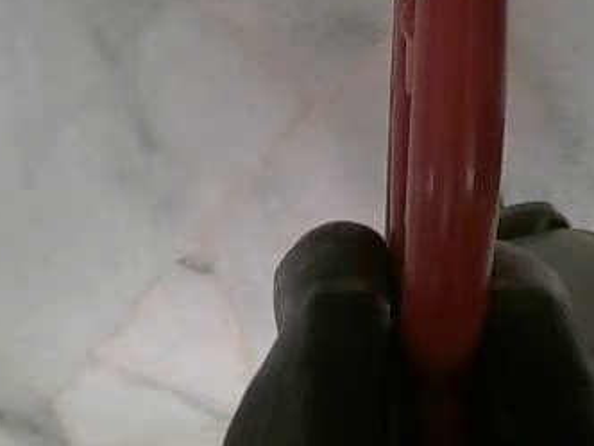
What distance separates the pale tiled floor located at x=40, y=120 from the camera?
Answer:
About 668 mm.
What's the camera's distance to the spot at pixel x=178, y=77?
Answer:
About 638 mm.
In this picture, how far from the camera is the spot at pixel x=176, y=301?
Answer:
About 684 mm.
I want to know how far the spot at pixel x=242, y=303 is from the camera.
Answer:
About 674 mm.
